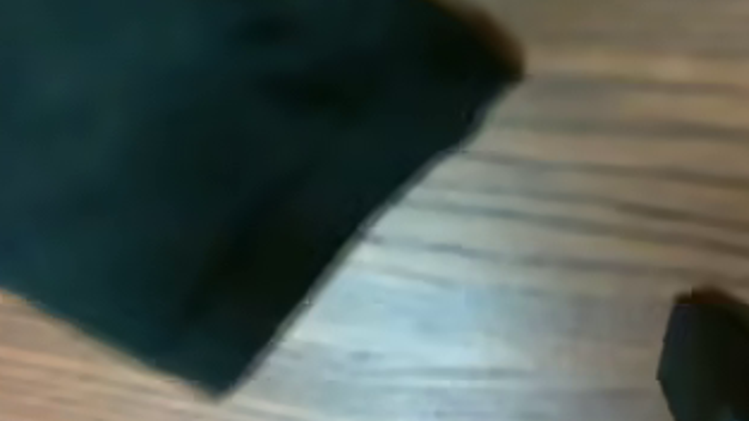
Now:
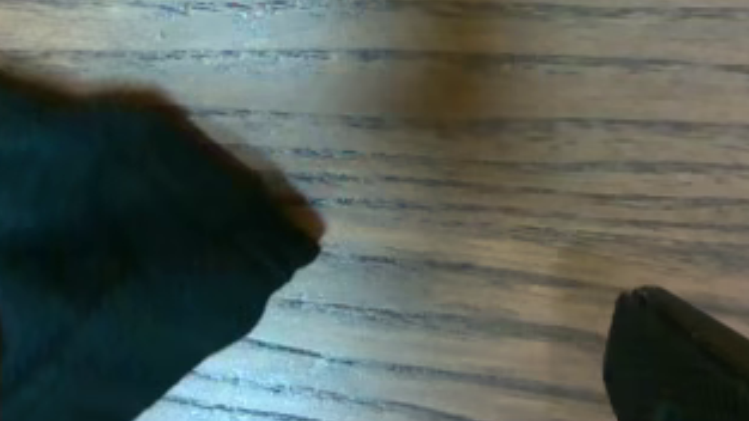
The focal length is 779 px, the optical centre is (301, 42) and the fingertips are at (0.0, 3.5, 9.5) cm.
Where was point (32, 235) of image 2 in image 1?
[296, 74]
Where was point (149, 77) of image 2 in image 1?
out of view
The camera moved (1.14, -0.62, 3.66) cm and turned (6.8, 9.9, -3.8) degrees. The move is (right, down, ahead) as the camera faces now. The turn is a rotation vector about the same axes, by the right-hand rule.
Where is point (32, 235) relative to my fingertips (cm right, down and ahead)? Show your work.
Match in image 1: (296, 74)
Lens distortion: small
With the camera's turn undone = (296, 74) rotated by (-6.8, -9.9, 3.8) degrees = (154, 164)
Parallax in x = 154 − 32 = 122 px
Pixels from centre = 154 − 301 = -147 px
Depth = (focal length × move right − pixels from centre × move ahead) ÷ parallax = (779 × 1.14 − (-147) × 3.66) ÷ 122 = (888.06 − (-538.02)) ÷ 122 = 1426.08 ÷ 122 = 11.7 cm
Right of the camera = (x − centre x) × depth ÷ focal length = (32 − 301) × 11.7 ÷ 779 = -4.0 cm
Down from the camera = (y − centre y) × depth ÷ focal length = (235 − 42) × 11.7 ÷ 779 = 2.9 cm
From the fingertips = (right, down, depth) − fingertips = (-4.0, 2.9, 11.7) − (0.0, 3.5, 9.5) = (-4.0, -0.6, 2.2) cm
Between the fingers? no
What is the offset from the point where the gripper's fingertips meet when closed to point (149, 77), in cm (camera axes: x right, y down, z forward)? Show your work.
Match in image 1: out of view, so can't triangulate
Depth ≈ 11.9 cm
Right of the camera = (x − centre x) × depth ÷ focal length = (149 − 301) × 11.9 ÷ 779 = -2.3 cm
Down from the camera = (y − centre y) × depth ÷ focal length = (77 − 42) × 11.9 ÷ 779 = 0.5 cm
From the fingertips = (right, down, depth) − fingertips = (-2.3, 0.5, 11.9) − (0.0, 3.5, 9.5) = (-2.3, -3.0, 2.4) cm
Between the fingers? no
